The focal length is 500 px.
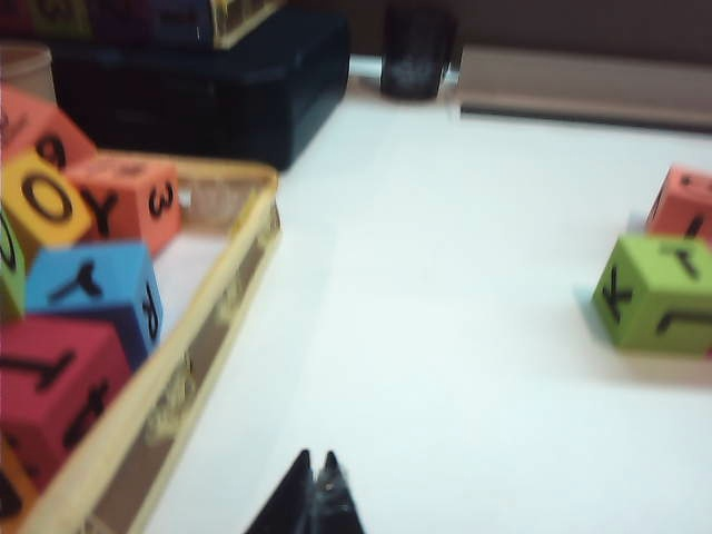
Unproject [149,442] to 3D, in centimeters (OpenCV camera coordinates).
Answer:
(-8.5, 6.8, 19.9)

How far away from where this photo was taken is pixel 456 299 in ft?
1.059

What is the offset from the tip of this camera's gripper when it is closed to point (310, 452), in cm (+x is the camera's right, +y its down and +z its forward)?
(-1.6, 4.6, 13.5)

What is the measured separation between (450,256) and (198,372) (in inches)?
7.60

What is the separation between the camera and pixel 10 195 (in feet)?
0.822

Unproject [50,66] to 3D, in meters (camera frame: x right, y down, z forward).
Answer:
(-0.252, -0.162, 0.405)

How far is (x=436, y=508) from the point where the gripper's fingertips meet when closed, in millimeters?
138

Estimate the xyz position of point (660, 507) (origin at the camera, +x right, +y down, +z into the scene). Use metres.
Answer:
(0.126, 0.103, 0.217)

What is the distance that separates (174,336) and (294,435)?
0.072 m

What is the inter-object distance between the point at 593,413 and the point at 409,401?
0.093 m

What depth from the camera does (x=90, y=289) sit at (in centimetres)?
23.2

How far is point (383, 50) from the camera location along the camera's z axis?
2.033 ft

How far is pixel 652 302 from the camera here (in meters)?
0.268

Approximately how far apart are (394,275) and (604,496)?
0.572 feet

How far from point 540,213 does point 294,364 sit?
255mm

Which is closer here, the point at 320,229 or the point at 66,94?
the point at 320,229

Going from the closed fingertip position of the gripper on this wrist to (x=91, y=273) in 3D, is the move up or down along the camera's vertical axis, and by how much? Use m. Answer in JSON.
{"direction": "up", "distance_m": 0.036}

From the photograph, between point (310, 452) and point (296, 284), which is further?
point (296, 284)

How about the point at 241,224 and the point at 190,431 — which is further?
the point at 241,224

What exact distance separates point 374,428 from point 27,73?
34.4cm

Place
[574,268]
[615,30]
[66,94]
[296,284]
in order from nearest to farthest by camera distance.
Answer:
[296,284], [574,268], [66,94], [615,30]

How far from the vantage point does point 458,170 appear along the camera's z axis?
0.478m

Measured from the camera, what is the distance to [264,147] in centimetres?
42.1

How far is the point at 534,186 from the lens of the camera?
46.0cm

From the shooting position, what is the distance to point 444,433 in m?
0.242

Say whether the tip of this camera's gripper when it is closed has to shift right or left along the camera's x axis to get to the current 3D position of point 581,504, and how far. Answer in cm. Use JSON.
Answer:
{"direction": "right", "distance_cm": 10.1}

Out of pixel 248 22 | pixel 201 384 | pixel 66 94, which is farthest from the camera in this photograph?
pixel 248 22
